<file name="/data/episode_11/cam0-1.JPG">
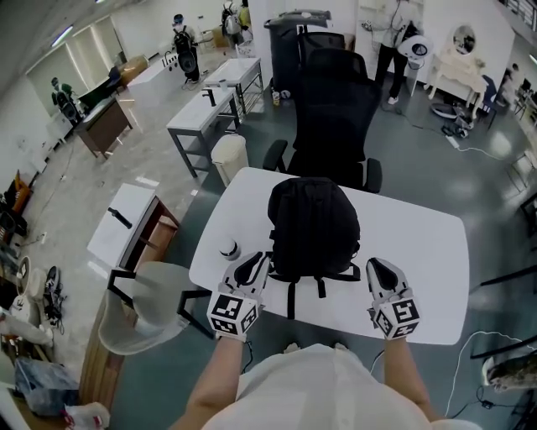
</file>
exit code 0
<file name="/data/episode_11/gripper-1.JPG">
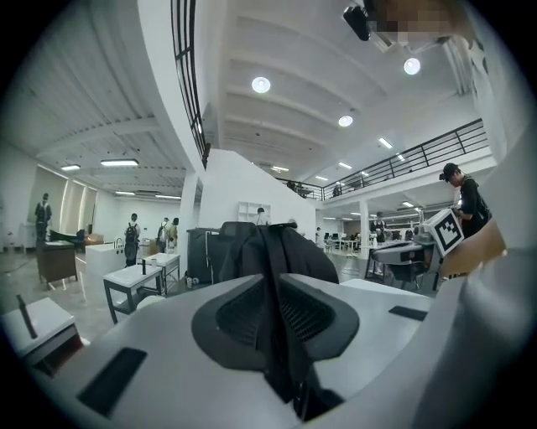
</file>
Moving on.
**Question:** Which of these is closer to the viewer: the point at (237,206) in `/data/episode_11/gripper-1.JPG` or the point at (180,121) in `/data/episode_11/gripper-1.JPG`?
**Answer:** The point at (180,121) in `/data/episode_11/gripper-1.JPG`

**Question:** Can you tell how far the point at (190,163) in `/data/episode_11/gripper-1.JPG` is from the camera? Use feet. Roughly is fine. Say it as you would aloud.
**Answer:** Seven feet

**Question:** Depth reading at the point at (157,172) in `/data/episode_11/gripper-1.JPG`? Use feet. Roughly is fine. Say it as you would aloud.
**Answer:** Nine feet

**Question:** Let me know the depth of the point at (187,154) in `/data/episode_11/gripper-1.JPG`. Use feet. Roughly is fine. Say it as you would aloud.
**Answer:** Six feet

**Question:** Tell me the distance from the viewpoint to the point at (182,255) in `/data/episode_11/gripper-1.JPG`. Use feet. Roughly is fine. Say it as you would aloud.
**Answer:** Seven feet

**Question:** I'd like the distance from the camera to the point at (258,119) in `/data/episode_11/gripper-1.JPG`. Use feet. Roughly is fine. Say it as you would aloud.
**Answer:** Sixteen feet

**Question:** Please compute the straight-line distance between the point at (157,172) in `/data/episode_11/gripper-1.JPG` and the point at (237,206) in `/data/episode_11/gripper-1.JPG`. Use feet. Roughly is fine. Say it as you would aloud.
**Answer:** Eight feet

